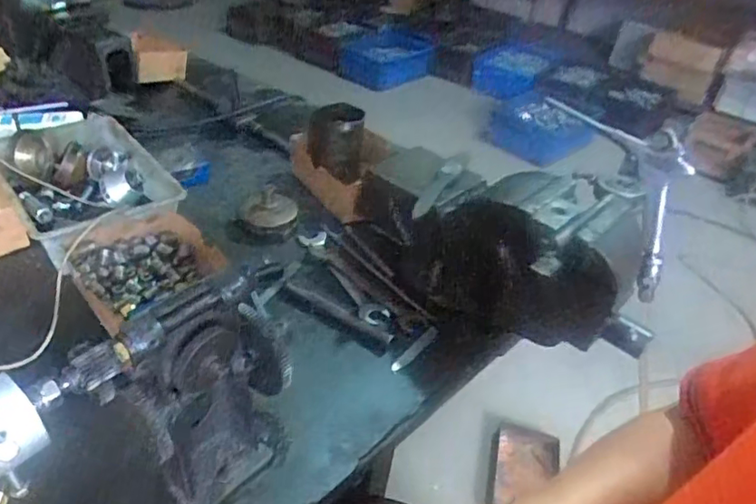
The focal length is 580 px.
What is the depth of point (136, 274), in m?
0.605
